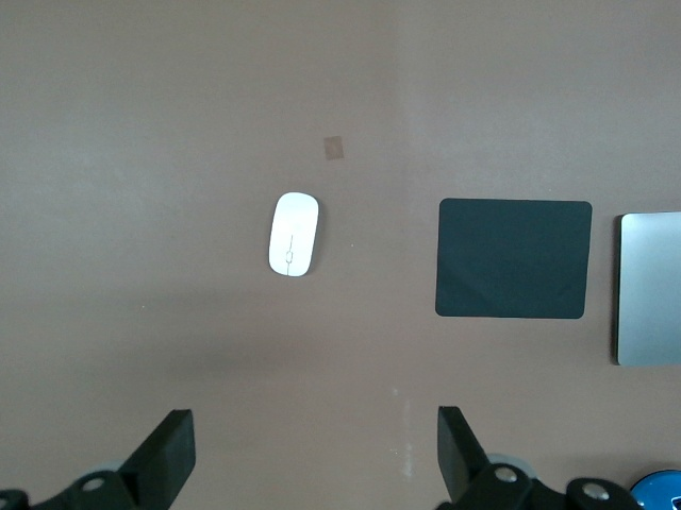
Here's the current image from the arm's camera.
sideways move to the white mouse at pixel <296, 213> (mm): left 54
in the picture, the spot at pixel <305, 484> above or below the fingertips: below
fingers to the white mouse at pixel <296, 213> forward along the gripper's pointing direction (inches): 16
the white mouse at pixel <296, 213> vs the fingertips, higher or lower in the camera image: higher
